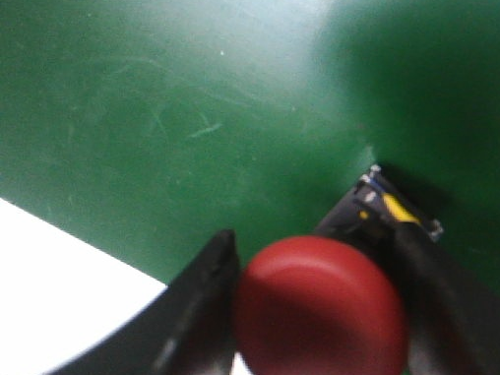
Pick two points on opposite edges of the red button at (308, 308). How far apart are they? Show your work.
Physical span ~ 3.3 cm
Endpoints: (234, 308), (403, 308)
Apparent span = 403 - 234 = 169 px
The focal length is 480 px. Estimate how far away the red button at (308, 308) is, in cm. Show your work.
Distance from the camera = focal length * physical span / apparent span = 480 * 3.3 / 169 = 9.4 cm
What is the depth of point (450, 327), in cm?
7.5
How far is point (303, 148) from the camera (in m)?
0.175
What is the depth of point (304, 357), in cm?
9.2
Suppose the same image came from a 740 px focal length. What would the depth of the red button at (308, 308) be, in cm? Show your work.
Distance from the camera = focal length * physical span / apparent span = 740 * 3.3 / 169 = 14.4 cm
